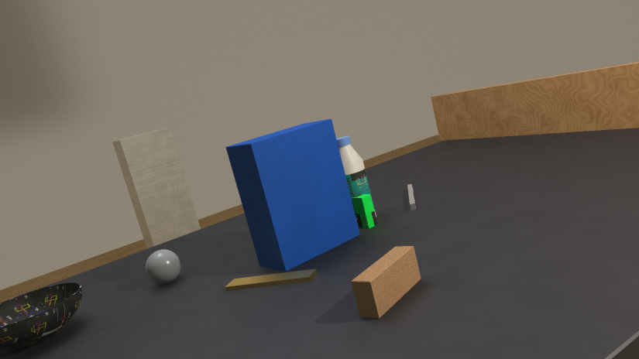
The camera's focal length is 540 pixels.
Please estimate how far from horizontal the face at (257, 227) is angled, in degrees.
90
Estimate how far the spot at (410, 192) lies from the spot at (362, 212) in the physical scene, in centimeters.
17.3
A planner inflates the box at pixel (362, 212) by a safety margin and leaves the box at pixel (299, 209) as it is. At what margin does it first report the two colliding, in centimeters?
2.8
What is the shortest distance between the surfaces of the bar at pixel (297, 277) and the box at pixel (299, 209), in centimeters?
2.0
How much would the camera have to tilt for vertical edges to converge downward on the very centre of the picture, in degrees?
81
